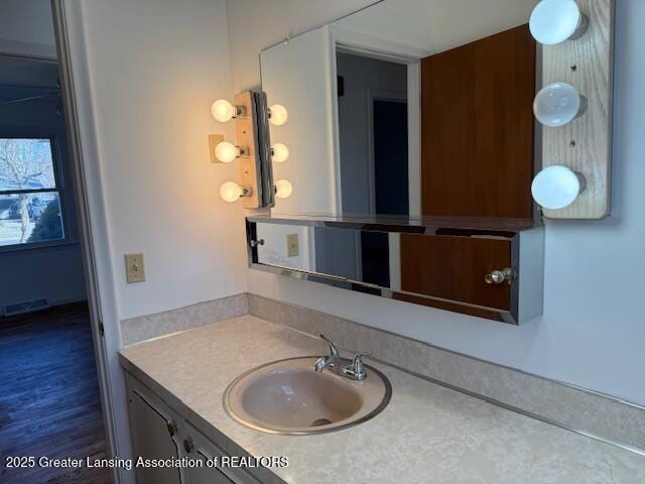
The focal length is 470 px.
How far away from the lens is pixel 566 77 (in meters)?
0.93

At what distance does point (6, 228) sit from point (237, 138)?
4.72 meters

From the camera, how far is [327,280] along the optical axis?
1.56m

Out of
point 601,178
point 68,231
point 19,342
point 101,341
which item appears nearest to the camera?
point 601,178

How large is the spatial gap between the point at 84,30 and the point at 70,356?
10.6 feet

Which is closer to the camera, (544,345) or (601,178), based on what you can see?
(601,178)

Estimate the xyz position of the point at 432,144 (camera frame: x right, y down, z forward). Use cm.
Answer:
(29, -26, 124)

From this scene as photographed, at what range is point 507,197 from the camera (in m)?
1.09

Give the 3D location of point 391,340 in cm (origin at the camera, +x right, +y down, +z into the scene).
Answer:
(21, 30, 143)

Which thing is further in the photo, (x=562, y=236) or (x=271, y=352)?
(x=271, y=352)

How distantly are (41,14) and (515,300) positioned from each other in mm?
2386

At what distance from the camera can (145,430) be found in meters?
1.64

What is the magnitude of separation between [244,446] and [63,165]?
553cm

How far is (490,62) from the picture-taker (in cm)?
110

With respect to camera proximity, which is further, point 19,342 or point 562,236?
point 19,342

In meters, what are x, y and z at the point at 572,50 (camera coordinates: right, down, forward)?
(0.49, -0.37, 0.92)

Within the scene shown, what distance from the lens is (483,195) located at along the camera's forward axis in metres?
1.14

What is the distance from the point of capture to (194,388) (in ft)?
4.52

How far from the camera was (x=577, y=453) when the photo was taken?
3.15 feet

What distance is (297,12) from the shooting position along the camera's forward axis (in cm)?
162

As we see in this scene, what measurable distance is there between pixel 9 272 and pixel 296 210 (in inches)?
198

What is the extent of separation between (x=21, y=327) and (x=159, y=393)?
441 centimetres

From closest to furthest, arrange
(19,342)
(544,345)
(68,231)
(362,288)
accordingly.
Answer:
(544,345) < (362,288) < (19,342) < (68,231)
